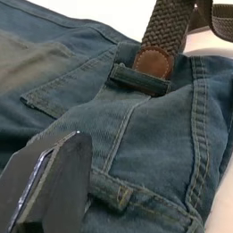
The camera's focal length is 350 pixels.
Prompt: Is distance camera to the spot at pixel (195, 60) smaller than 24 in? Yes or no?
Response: yes

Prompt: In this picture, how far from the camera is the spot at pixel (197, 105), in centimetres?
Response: Maybe 24.3 cm.

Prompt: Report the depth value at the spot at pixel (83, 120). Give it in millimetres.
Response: Approximately 228 mm.

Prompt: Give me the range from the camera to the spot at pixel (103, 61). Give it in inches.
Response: The camera is 13.4 in from the spot at pixel (103, 61).

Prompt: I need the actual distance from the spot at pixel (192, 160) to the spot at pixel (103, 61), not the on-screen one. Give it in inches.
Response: It comes to 6.5 in.

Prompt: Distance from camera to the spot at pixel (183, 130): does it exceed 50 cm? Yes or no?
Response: no

